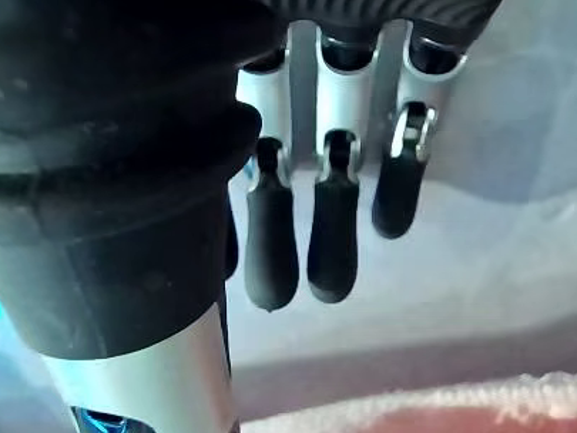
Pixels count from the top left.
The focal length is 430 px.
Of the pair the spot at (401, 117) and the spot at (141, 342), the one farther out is the spot at (401, 117).
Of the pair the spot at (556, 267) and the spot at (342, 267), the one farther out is the spot at (556, 267).
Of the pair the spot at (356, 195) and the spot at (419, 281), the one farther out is the spot at (419, 281).
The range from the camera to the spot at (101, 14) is 4.3 centimeters.
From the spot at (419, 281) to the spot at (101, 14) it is 15.3 centimeters.
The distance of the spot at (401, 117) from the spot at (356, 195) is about 2.8 centimeters.
